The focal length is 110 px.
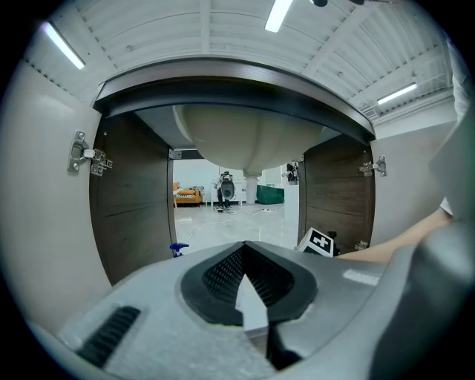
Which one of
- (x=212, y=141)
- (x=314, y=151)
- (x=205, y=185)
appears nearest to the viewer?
(x=212, y=141)

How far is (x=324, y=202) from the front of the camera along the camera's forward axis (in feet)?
1.634

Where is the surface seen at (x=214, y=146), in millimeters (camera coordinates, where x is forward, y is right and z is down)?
(293, -73, -112)

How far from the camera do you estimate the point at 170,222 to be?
0.472 metres

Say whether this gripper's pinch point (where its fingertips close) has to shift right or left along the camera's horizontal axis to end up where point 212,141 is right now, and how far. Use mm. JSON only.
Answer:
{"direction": "left", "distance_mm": 86}

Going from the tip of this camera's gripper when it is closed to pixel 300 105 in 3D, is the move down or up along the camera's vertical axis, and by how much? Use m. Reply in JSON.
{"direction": "up", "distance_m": 0.200}

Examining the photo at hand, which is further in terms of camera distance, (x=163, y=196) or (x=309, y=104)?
(x=163, y=196)

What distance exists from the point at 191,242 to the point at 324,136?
1320 mm

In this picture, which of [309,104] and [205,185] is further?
[205,185]

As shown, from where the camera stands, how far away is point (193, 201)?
10.395ft

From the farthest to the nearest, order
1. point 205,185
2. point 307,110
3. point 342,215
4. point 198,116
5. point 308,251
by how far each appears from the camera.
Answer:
1. point 205,185
2. point 342,215
3. point 198,116
4. point 308,251
5. point 307,110

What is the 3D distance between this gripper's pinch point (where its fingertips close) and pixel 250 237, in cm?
116.4

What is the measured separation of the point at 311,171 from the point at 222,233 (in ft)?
3.797

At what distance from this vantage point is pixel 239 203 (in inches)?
152.84

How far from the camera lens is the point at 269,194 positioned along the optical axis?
361.6cm

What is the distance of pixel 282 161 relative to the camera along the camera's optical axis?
0.368m

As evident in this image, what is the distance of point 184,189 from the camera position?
10.656ft

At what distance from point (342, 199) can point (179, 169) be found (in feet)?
14.460

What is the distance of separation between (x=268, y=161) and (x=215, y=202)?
3.461 m

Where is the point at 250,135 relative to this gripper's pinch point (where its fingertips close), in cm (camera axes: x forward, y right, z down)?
(14.3, 1.3, -17.8)

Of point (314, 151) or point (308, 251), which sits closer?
point (308, 251)

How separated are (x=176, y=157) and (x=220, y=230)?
1.120 meters

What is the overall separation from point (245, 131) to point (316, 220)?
0.605 metres

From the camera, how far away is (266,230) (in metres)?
1.347

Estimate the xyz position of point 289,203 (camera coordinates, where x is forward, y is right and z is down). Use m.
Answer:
(1.671, 0.757, 0.258)

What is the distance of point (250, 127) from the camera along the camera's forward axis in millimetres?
235

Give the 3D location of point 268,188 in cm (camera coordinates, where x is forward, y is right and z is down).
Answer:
(358.4, 89.3, 5.0)
